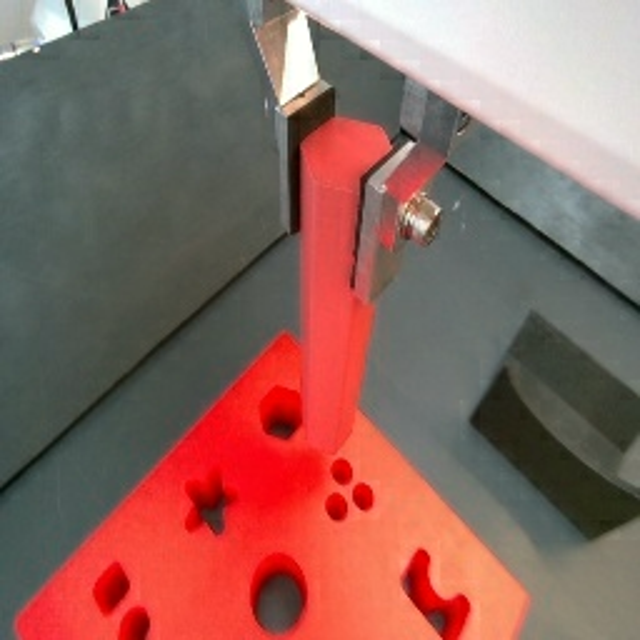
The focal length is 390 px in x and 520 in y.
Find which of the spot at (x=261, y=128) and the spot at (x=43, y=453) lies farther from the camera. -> the spot at (x=261, y=128)
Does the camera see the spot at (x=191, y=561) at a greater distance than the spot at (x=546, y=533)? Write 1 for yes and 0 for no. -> 0
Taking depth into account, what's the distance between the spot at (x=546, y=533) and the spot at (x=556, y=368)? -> 4.6 inches
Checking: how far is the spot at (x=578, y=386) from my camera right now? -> 14.4 inches
